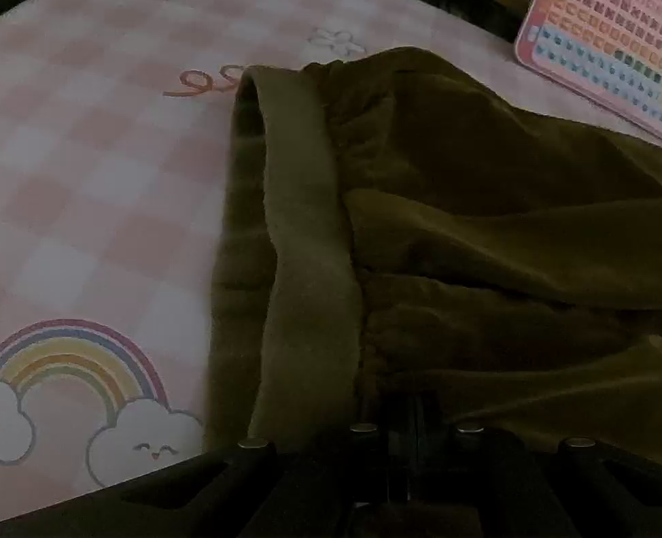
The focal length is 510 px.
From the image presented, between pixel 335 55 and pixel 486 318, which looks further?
pixel 335 55

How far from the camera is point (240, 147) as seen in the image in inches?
8.66

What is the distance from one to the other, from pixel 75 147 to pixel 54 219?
0.043 m

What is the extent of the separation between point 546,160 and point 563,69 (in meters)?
0.213

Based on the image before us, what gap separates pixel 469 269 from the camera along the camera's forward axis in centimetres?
18.7

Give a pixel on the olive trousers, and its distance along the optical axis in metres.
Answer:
(518, 249), 0.205 metres

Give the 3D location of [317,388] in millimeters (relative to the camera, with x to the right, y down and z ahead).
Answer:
(-4, 33, 137)

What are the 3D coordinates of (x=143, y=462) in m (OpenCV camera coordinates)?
(-0.057, 0.056, 0.137)

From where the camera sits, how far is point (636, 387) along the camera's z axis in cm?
16.7

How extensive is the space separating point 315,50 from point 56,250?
209mm

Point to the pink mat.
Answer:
(35, 194)

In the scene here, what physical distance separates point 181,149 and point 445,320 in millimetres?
138

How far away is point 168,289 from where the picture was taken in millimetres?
176

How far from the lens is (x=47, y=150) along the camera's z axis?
19.8 centimetres

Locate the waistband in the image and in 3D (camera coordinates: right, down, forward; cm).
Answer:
[307,249], at (-0.8, -0.6, 16.7)

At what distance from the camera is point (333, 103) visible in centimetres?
22.0

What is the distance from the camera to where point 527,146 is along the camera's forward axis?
0.240 meters

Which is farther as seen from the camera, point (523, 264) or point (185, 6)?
point (185, 6)

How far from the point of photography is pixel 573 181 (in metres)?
0.240

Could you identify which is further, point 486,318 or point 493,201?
point 493,201
